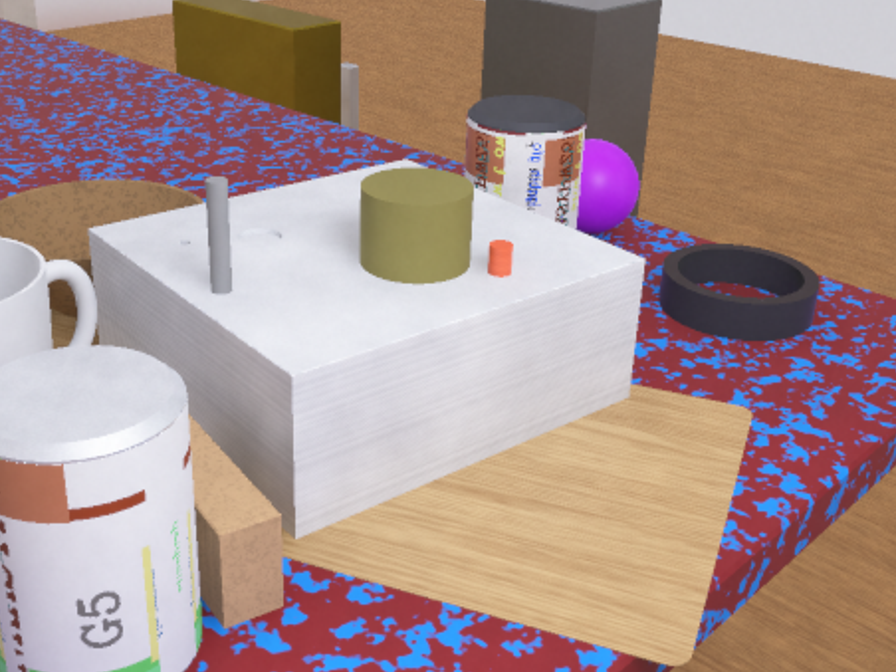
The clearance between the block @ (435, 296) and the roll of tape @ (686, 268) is 3.7 in.
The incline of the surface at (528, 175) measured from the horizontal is 90 deg.
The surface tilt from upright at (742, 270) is 0 deg.
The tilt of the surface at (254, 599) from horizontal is 90 deg.
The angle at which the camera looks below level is 27 deg.
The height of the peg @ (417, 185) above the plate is 1.6 in.
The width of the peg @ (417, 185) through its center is 2.1 in.
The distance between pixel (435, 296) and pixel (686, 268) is 10.5 in.
